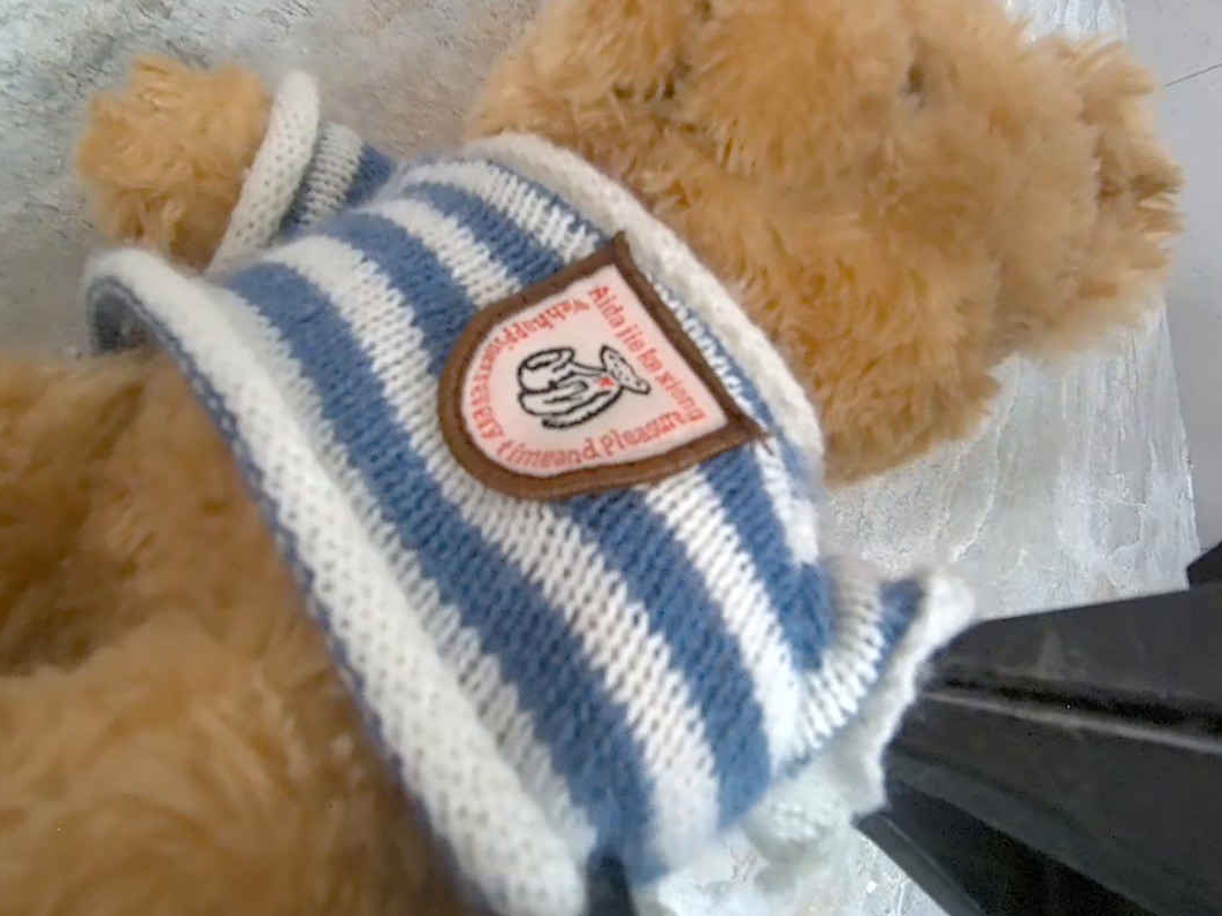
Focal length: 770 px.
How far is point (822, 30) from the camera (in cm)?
11.9
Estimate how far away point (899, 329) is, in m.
0.125
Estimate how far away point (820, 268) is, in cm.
12.3
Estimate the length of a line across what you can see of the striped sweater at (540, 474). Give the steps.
Real size: about 6.5 cm
Edge pixels: (329, 640), (745, 315)
Size in the image = sqrt((745 - 329)^2 + (640 - 315)^2) = 528 px
